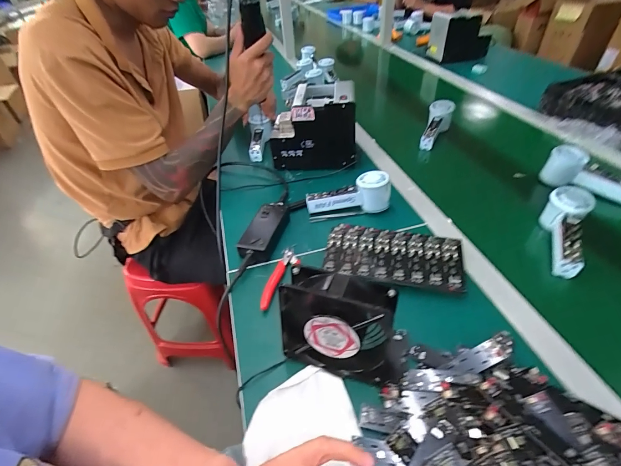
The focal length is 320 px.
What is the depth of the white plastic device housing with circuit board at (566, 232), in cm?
49.5
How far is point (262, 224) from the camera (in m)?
0.53
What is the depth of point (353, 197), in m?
0.55
